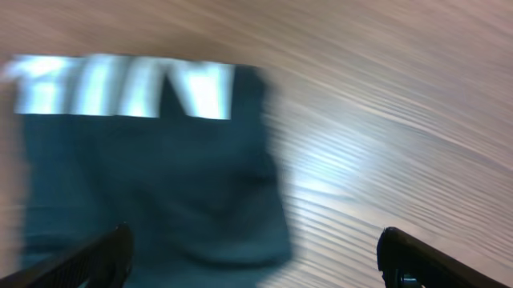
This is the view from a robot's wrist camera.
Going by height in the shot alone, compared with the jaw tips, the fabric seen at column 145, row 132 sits higher.
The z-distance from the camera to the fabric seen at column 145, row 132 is 9.1 inches.
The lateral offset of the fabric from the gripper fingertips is 3.9 inches left.
